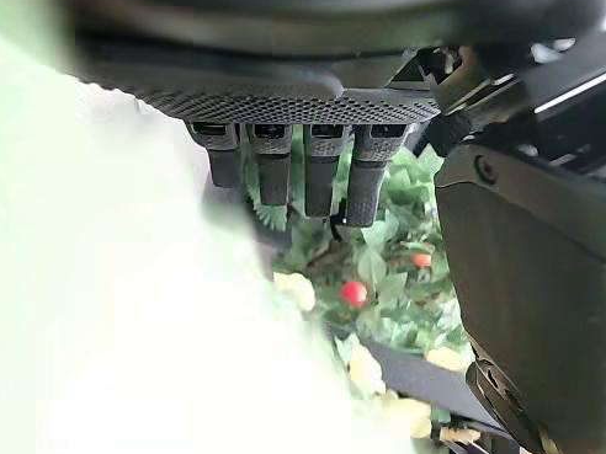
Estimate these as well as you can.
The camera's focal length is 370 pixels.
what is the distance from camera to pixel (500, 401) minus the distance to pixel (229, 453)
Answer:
-29 mm
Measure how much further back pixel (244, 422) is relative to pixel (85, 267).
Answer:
45 mm
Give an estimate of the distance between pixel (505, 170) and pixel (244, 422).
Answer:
125 mm
